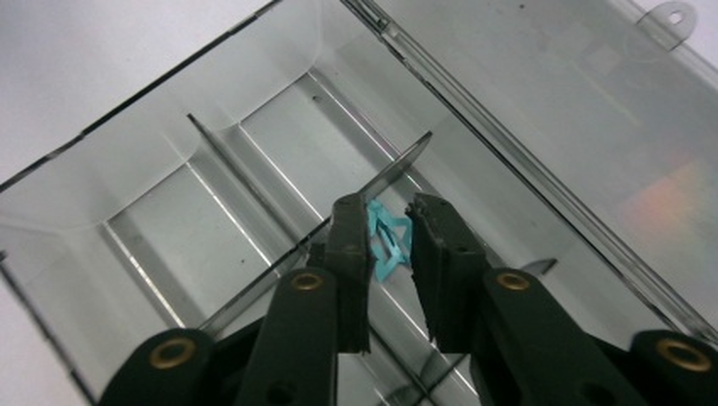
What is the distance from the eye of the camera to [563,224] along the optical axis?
14.7 centimetres

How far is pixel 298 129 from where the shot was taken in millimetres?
152

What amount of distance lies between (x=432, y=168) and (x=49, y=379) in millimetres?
161

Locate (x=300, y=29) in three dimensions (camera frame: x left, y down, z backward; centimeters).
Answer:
(2.4, -7.3, -15.2)

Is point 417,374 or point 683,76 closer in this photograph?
point 417,374

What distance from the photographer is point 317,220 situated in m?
0.14

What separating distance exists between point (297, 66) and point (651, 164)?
15.8cm

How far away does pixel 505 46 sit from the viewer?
0.550 ft

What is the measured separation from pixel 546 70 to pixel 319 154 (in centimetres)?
11.0

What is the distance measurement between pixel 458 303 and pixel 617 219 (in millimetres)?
114

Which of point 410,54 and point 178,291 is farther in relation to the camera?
point 410,54

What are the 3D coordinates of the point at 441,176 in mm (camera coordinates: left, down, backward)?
(-34, -11, -149)

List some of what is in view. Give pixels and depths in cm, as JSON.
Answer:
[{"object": "open lid", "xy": [585, 127], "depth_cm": 15.9}]

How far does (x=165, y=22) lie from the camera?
0.17m

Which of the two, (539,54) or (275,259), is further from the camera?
(539,54)

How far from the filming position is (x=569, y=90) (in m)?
0.16

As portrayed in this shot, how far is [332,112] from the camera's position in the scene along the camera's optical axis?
0.15 m

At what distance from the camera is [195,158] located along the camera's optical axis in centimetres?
14.8
